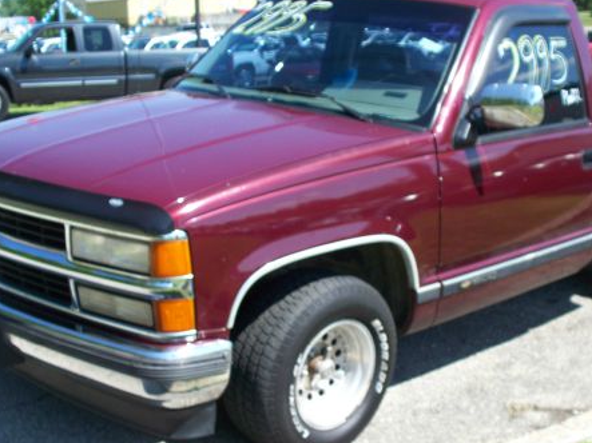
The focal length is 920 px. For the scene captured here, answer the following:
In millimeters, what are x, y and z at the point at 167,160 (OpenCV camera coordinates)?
(-485, -230, 3530)

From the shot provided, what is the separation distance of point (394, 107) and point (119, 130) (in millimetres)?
1227

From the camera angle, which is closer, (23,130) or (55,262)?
(55,262)

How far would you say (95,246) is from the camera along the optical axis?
3.30m

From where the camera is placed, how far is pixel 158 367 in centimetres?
319

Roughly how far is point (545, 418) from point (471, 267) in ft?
2.63

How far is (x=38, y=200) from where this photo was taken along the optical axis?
3.41 meters

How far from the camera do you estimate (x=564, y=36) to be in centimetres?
488

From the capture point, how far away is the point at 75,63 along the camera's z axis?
17.1m

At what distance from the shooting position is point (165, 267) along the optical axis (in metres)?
3.16

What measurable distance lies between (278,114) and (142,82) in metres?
13.6

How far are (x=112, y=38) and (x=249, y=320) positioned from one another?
14764 mm

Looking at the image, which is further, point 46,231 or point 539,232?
point 539,232

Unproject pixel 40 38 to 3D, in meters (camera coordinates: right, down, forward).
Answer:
(-4.64, -3.34, 17.11)

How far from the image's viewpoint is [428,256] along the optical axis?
4.00 m

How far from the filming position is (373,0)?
469cm

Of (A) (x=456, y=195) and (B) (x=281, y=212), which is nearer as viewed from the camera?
(B) (x=281, y=212)

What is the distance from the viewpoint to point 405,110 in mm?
4169

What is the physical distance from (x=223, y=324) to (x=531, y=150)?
192cm

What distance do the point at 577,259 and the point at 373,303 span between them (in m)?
1.66

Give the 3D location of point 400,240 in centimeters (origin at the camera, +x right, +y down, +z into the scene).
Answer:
(44, 8, 384)
